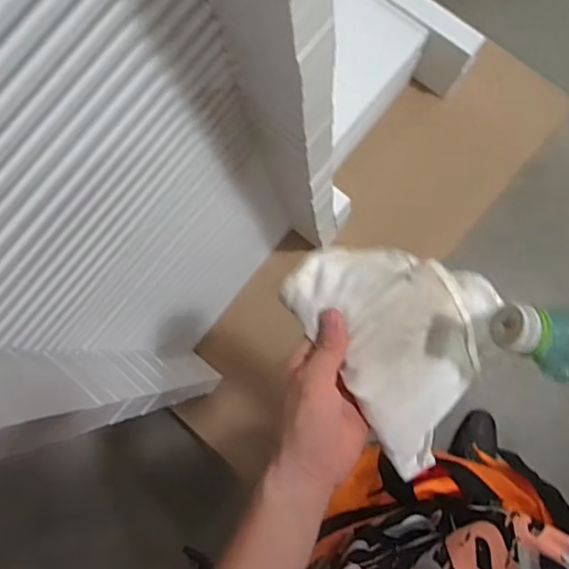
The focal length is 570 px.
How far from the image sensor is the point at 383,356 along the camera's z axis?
1.349 ft

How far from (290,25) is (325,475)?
1.025 ft

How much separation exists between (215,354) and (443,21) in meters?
0.808

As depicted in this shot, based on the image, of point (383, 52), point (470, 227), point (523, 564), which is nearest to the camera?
point (523, 564)

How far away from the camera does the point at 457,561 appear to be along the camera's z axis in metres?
0.380

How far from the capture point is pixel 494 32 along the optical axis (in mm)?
1622

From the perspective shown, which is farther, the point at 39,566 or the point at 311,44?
the point at 39,566

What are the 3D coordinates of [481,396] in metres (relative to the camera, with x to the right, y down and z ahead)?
(0.504, 0.285, 1.449)

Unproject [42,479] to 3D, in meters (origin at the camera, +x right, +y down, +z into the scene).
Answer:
(-0.590, 0.476, 1.384)

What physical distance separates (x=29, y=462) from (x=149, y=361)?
66.8 centimetres

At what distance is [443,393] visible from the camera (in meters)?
0.437

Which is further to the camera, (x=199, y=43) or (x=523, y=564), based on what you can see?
(x=199, y=43)

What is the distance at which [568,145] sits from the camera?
1.225 meters

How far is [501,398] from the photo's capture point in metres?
1.425

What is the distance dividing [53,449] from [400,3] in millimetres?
1260

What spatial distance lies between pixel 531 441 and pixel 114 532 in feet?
3.397

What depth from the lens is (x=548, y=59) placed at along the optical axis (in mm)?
1568

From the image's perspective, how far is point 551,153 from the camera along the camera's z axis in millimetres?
1240

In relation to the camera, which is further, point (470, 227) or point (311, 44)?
point (470, 227)

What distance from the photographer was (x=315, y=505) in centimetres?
39.6

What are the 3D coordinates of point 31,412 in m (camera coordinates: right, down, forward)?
(-0.222, 0.112, 0.498)

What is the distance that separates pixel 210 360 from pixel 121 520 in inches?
18.76

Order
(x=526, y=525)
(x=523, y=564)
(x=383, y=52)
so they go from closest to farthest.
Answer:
(x=523, y=564) → (x=526, y=525) → (x=383, y=52)
